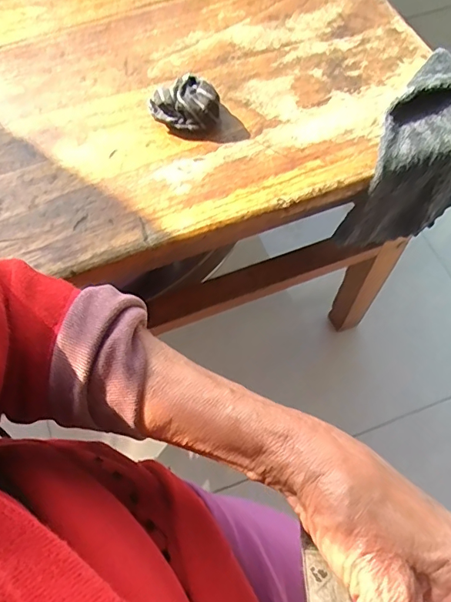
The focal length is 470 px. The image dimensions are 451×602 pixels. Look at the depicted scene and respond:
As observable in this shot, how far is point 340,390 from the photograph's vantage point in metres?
0.865

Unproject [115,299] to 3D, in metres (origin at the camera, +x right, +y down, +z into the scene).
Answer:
(-0.059, -0.001, 0.252)

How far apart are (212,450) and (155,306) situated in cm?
36.2

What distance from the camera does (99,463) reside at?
28.0 cm

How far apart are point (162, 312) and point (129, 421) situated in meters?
0.339

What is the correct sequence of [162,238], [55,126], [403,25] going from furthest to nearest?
[403,25] > [55,126] > [162,238]

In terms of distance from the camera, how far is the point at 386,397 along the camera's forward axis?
84.1 cm

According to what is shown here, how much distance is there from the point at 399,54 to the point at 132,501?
1.633 ft

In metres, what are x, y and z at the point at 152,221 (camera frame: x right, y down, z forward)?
(-0.063, -0.068, 0.403)

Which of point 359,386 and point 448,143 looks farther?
point 359,386

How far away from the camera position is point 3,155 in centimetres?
43.9

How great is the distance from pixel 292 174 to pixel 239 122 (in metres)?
0.076

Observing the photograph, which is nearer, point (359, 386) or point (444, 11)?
point (359, 386)

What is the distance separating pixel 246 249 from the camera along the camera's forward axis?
756 mm

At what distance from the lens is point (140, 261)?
15.55 inches

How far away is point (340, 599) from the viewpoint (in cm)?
22.6

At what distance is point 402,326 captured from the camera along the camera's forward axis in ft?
2.829

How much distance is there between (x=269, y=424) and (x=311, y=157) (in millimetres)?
296

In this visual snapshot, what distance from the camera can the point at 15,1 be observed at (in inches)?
21.45

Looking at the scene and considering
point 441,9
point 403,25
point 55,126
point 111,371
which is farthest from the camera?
point 441,9

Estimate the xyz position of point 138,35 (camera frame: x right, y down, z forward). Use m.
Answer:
(-0.094, -0.288, 0.512)

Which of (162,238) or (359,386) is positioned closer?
(162,238)

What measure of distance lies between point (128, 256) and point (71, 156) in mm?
125
